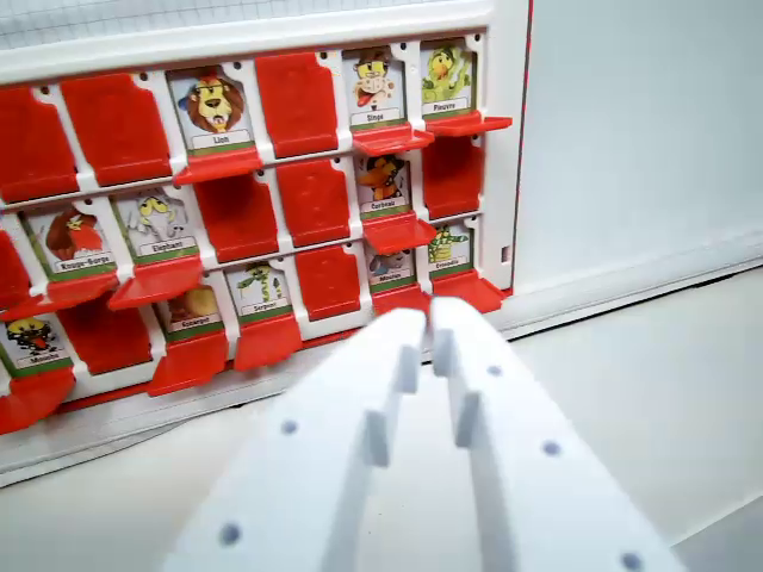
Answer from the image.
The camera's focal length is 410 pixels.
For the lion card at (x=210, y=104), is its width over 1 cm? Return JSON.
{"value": true}

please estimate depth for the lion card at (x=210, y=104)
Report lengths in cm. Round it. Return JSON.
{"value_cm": 16}

